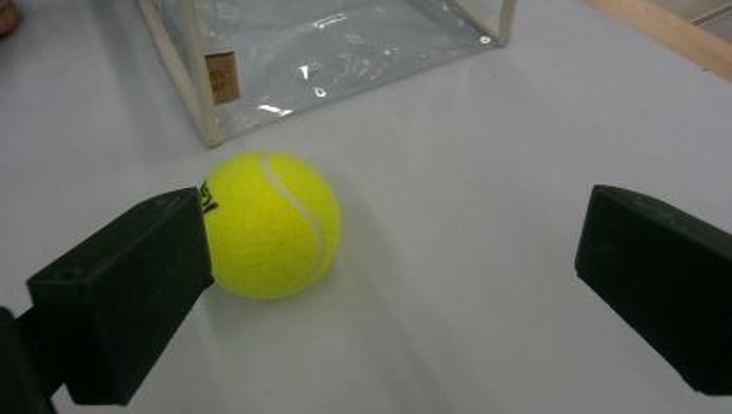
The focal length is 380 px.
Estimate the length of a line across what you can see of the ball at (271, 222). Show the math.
Real size ≈ 6.3 cm
Edge pixels: (271, 152), (271, 299)
Size in the image = 299 - 152 = 147 px
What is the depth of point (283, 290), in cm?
16.0
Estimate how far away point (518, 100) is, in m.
0.274
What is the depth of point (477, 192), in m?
0.228
